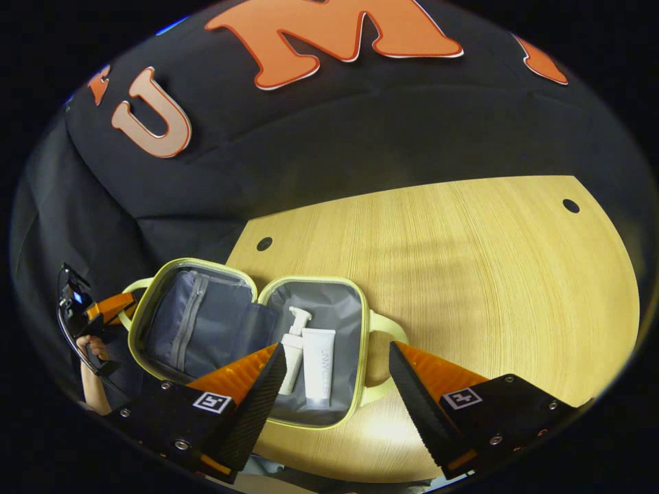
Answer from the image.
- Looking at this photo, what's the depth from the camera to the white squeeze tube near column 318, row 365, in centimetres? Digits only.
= 30.8
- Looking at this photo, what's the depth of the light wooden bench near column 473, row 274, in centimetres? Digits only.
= 35.3
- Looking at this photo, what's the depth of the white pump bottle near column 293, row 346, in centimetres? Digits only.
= 34.7
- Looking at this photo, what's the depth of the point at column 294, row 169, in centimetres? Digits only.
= 53.2
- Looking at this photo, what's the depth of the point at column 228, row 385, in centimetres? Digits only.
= 8.5
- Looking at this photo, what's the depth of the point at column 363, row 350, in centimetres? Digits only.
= 27.5
